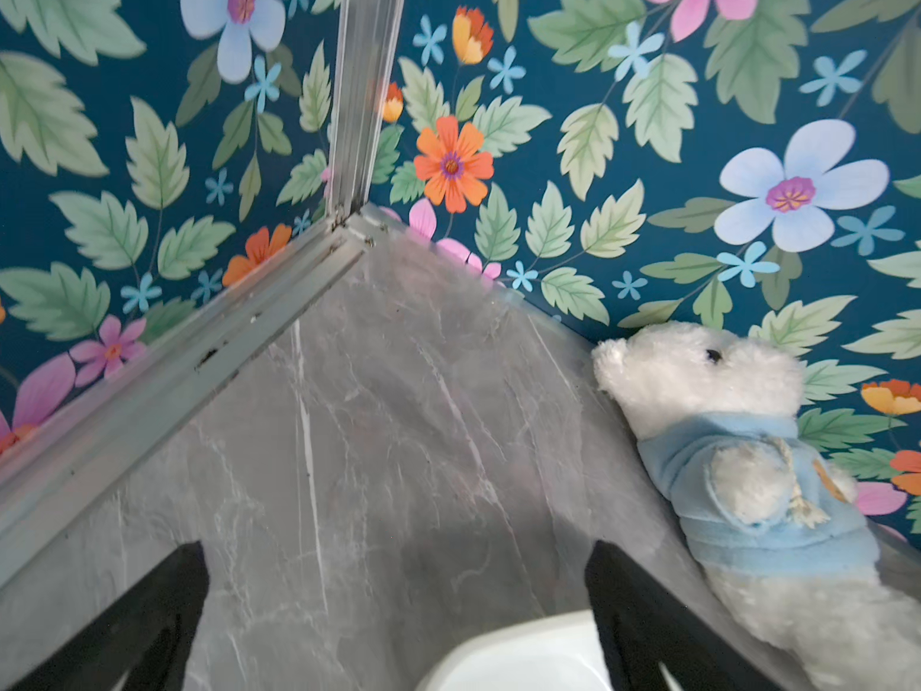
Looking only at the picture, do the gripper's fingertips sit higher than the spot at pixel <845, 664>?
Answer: yes
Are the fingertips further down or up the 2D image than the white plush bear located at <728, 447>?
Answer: down
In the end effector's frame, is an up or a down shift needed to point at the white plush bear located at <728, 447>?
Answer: down
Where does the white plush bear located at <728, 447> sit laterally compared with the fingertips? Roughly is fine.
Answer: 19 centimetres right
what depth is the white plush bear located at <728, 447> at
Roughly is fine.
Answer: 23 centimetres
